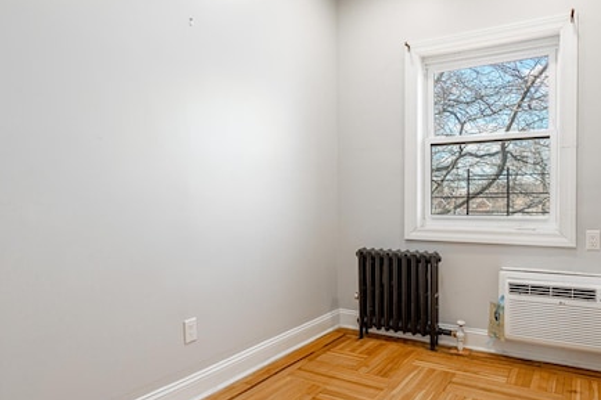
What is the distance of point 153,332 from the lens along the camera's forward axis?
2193 mm

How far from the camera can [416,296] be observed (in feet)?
10.3

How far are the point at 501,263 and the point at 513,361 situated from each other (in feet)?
2.12

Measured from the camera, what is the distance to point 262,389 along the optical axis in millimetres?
2508

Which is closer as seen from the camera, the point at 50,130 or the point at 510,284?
the point at 50,130

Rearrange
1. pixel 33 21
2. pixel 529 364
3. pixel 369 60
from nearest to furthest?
pixel 33 21, pixel 529 364, pixel 369 60

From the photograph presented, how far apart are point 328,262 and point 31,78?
241cm

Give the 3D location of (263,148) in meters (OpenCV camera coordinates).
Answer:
(-0.23, -0.33, 2.91)

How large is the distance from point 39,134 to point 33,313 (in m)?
0.69

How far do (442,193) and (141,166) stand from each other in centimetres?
217

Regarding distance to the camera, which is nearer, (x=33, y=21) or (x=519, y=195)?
(x=33, y=21)

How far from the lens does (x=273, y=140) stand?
301 centimetres

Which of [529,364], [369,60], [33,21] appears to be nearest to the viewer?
[33,21]

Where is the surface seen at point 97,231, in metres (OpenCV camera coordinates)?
(-0.87, 0.14, 1.98)

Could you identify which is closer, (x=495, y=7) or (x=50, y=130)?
(x=50, y=130)

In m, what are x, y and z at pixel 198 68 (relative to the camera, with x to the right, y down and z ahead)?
(-0.54, -0.70, 2.46)

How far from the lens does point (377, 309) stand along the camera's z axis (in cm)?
329

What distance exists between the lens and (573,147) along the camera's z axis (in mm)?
2735

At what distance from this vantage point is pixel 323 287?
3.52 meters

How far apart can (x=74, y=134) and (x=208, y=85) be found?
2.72ft

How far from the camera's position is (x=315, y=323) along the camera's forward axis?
11.1ft

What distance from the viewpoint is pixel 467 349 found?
305 centimetres

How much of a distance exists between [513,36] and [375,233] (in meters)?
1.66
